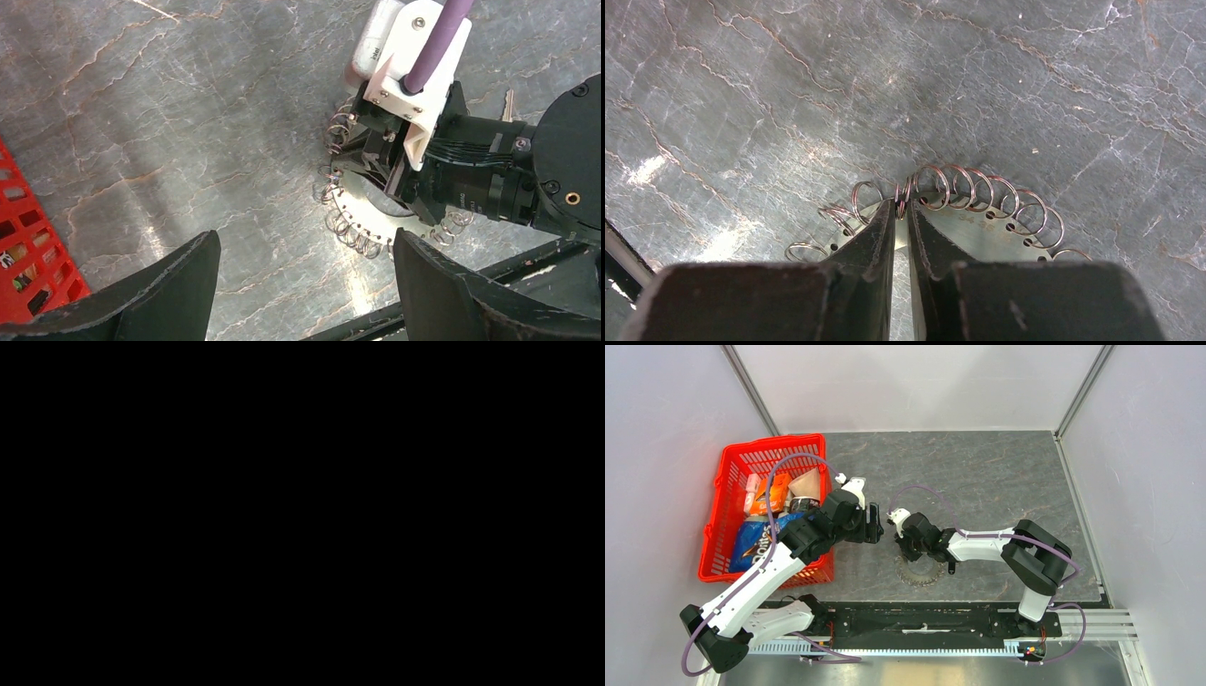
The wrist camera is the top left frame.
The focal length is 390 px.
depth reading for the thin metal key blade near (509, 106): 38.6 cm
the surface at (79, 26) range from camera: 30.4 cm
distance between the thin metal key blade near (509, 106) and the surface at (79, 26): 38.6 cm
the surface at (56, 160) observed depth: 30.4 cm
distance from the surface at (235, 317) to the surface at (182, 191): 11.9 cm
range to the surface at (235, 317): 33.9 cm
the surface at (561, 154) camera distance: 14.2 cm
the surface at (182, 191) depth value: 32.5 cm
